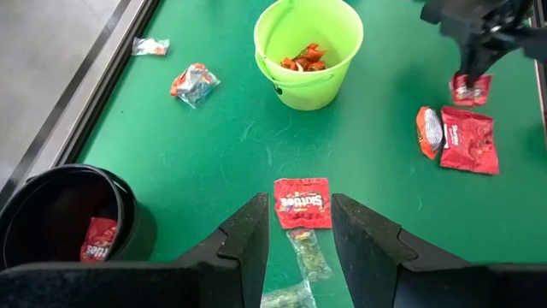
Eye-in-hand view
Q: How much distance separates the camera from point (x=241, y=39)?
A: 528mm.
Q: What's the camera depth reading for point (x=179, y=172)?
A: 436mm.
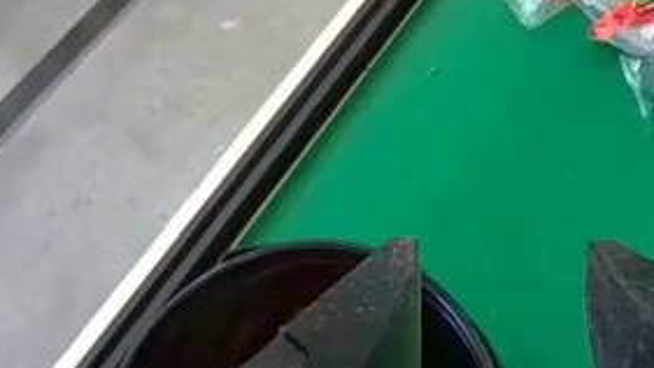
Q: How much distance separates the camera from point (x=638, y=201)?
A: 381mm.
Q: What's the camera depth reading for point (x=641, y=359)?
A: 80mm.
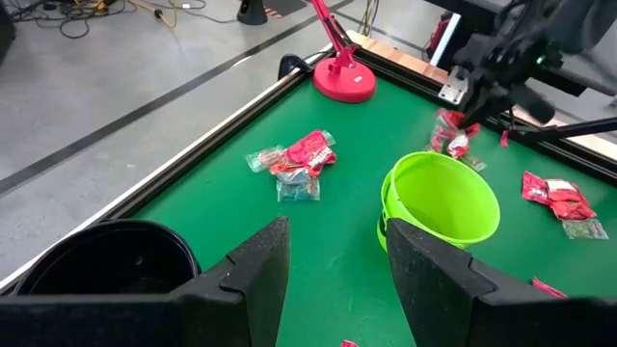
Q: How much distance separates the camera from point (x=19, y=101)?
A: 1674mm.
Q: What's the camera depth reading for point (x=29, y=68)?
A: 1850mm.
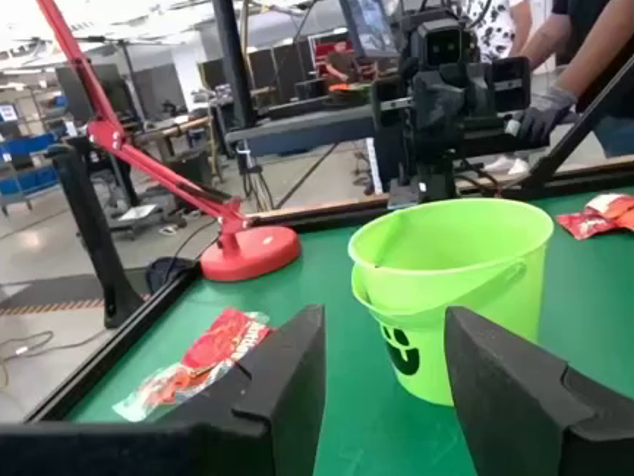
Q: How much distance separates the camera from point (x=208, y=93)?
A: 5129mm.
Q: What's the camera depth reading for point (x=57, y=119)?
A: 5187mm.
